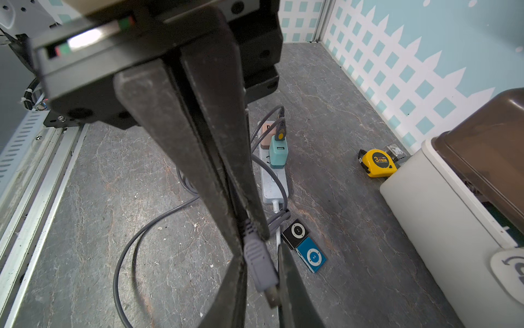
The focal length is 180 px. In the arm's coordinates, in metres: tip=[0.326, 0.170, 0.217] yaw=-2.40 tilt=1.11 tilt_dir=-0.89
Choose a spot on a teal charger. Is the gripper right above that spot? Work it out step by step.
Teal charger: at (279, 153)
Spot straight below the gripper: (259, 263)
Error right in the image ≈ 0.048 m
Error up in the image ≈ 0.177 m
Image right, in the arm's axes = (cos(yaw), sin(yaw)) = (cos(-2.40), sin(-2.40)) = (-0.737, -0.675)
Image up, in the arm's axes = (-sin(yaw), cos(yaw)) = (0.675, -0.737)
Move = error right × image right + error up × image up = 0.048 × (-0.737, -0.675) + 0.177 × (0.675, -0.737) = (0.084, -0.163) m
New position = tip + move = (0.326, 0.170) + (0.084, -0.163) = (0.410, 0.007) m
Distance to move = √(0.084² + (-0.163)²) = 0.183 m
Lined up (within 0.02 m)? 0.183 ≥ 0.02, so no
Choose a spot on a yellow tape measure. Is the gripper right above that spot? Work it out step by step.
Yellow tape measure: at (378, 163)
Spot straight below the gripper: (259, 263)
Error right in the image ≈ 0.264 m
Error up in the image ≈ 0.203 m
Image right, in the arm's axes = (cos(yaw), sin(yaw)) = (cos(-2.40), sin(-2.40)) = (-0.737, -0.675)
Image up, in the arm's axes = (-sin(yaw), cos(yaw)) = (0.675, -0.737)
Move = error right × image right + error up × image up = 0.264 × (-0.737, -0.675) + 0.203 × (0.675, -0.737) = (-0.058, -0.328) m
New position = tip + move = (0.326, 0.170) + (-0.058, -0.328) = (0.268, -0.158) m
Distance to move = √((-0.058)² + (-0.328)²) = 0.333 m
Lined up (within 0.02 m)? 0.333 ≥ 0.02, so no
